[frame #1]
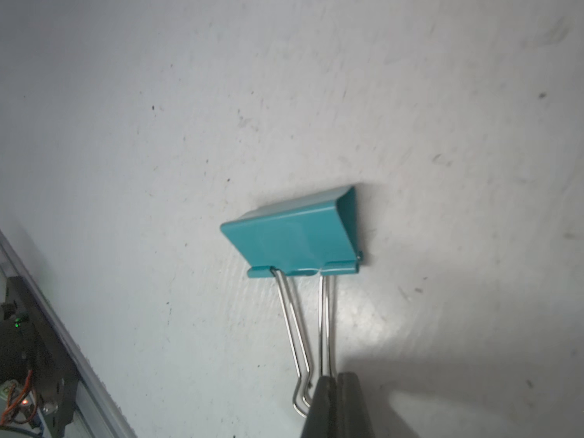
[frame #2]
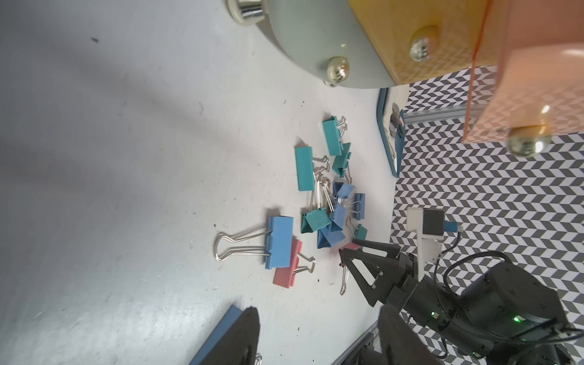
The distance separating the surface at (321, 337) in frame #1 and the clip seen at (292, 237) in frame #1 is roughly 1.4 in.
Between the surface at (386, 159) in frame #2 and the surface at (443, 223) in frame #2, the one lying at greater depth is the surface at (386, 159) in frame #2.
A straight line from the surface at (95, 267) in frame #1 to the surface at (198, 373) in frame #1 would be 5.0 in long.
